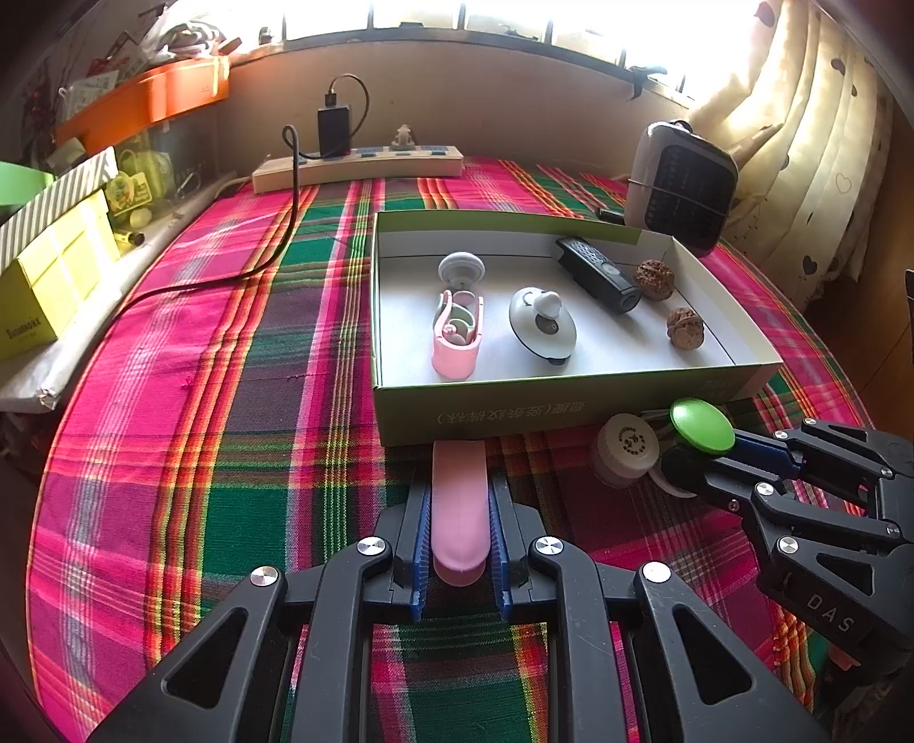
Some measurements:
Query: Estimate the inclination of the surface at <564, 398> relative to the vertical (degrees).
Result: 0°
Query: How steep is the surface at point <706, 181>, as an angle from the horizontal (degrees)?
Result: 83°
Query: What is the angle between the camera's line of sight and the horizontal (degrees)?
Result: 48°
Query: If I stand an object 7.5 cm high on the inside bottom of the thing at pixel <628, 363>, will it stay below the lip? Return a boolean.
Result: false
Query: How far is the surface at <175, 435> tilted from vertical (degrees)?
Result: 90°
